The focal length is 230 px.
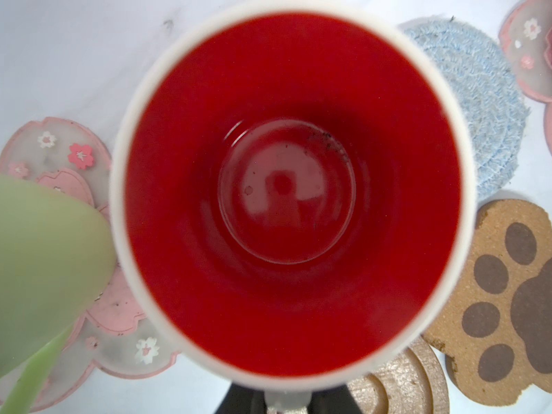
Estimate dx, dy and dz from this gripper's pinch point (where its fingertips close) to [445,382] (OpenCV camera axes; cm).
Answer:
(9.5, 4.8, 3.8)

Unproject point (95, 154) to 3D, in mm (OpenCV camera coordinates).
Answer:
(-107, -29, 143)

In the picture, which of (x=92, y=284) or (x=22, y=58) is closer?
(x=92, y=284)

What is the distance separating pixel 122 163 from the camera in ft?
0.18

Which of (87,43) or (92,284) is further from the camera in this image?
(87,43)

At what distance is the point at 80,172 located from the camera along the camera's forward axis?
14.3cm

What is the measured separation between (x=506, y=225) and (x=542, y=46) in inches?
4.34

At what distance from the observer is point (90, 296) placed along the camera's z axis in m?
0.12

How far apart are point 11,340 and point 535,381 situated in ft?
0.86

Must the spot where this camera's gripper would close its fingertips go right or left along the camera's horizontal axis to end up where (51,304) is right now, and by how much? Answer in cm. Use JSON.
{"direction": "left", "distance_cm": 9.3}

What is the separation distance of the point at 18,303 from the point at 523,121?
10.23 inches

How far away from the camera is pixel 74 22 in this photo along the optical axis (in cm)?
14.5

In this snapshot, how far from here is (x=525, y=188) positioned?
0.14 meters

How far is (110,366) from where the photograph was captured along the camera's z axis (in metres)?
0.14

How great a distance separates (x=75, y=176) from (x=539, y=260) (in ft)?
0.94

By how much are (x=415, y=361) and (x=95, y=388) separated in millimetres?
188

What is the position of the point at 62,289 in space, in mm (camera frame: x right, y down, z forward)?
(-88, 32, 102)

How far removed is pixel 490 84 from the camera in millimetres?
135

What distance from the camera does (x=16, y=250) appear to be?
83mm

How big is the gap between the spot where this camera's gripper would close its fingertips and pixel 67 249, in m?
0.10

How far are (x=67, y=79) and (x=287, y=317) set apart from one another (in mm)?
180

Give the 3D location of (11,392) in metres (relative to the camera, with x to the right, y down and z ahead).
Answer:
(-0.115, 0.076, 0.110)

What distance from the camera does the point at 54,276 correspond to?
0.10m

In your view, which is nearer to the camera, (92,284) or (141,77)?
(92,284)

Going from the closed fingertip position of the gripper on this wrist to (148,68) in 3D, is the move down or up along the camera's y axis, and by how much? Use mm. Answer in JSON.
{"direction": "up", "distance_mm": 128}
